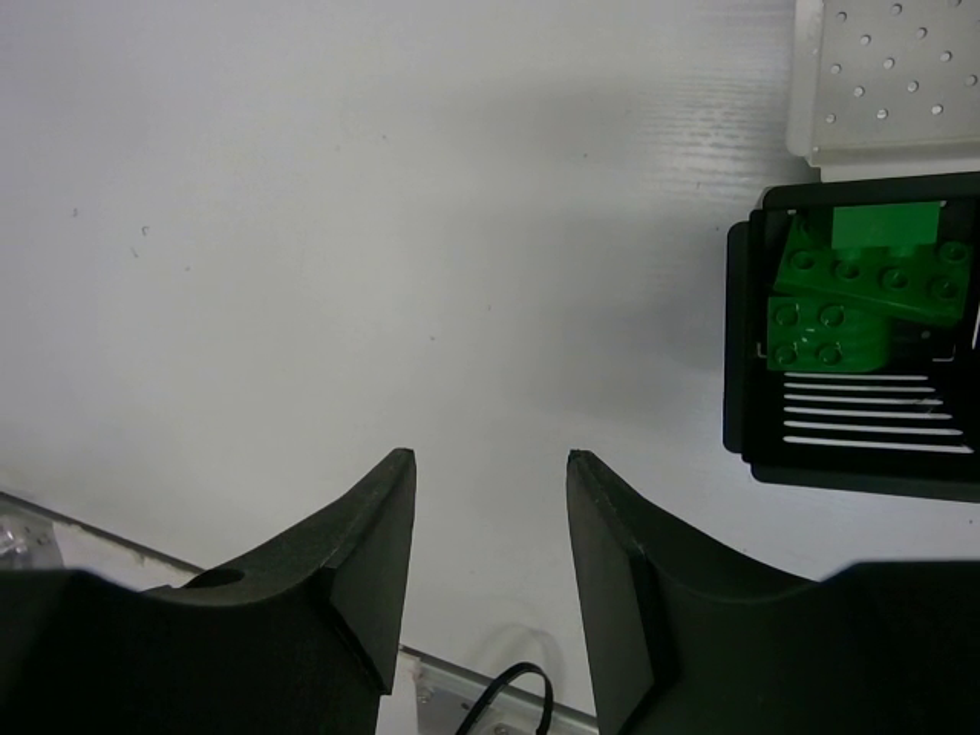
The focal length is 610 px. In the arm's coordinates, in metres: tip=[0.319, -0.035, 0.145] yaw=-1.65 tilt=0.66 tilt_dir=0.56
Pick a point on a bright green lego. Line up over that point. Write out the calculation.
Bright green lego: at (818, 336)
Going straight down, the gripper lands at: (635, 317)
Gap right in the image ≈ 0.078 m
Gap up in the image ≈ 0.005 m (measured parallel to the ground, though from here the point appears below the landing spot)
Image right, in the arm's axes = (cos(yaw), sin(yaw)) = (cos(-1.65), sin(-1.65)) = (-0.079, -0.997)
Image up, in the arm's axes = (-sin(yaw), cos(yaw)) = (0.997, -0.079)
Move = gap right × image right + gap up × image up = 0.078 × (-0.079, -0.997) + 0.005 × (0.997, -0.079) = (-0.001, -0.078) m
Goal = tip + move = (0.319, -0.035) + (-0.001, -0.078) = (0.318, -0.113) m
Distance to move = √((-0.001)² + (-0.078)²) = 0.078 m
Lined up already (within 0.02 m)? 0.078 ≥ 0.02, so no
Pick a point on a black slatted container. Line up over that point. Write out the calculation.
Black slatted container: at (893, 429)
Going straight down, the gripper lands at: (635, 317)
Gap right in the image ≈ 0.100 m
Gap up in the image ≈ -0.010 m
Image right, in the arm's axes = (cos(yaw), sin(yaw)) = (cos(-1.65), sin(-1.65)) = (-0.079, -0.997)
Image up, in the arm's axes = (-sin(yaw), cos(yaw)) = (0.997, -0.079)
Move = gap right × image right + gap up × image up = 0.100 × (-0.079, -0.997) + (-0.010) × (0.997, -0.079) = (-0.018, -0.099) m
Goal = tip + move = (0.319, -0.035) + (-0.018, -0.099) = (0.301, -0.134) m
Distance to move = √((-0.018)² + (-0.099)²) = 0.101 m
Lined up already (within 0.02 m)? 0.101 ≥ 0.02, so no
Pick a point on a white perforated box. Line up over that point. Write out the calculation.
White perforated box: at (885, 69)
Going straight down, the gripper lands at: (635, 317)
Gap right in the image ≈ 0.085 m
Gap up in the image ≈ 0.102 m
Image right, in the arm's axes = (cos(yaw), sin(yaw)) = (cos(-1.65), sin(-1.65)) = (-0.079, -0.997)
Image up, in the arm's axes = (-sin(yaw), cos(yaw)) = (0.997, -0.079)
Move = gap right × image right + gap up × image up = 0.085 × (-0.079, -0.997) + 0.102 × (0.997, -0.079) = (0.095, -0.093) m
Goal = tip + move = (0.319, -0.035) + (0.095, -0.093) = (0.414, -0.128) m
Distance to move = √(0.095² + (-0.093)²) = 0.133 m
Lined up already (within 0.02 m)? 0.133 ≥ 0.02, so no
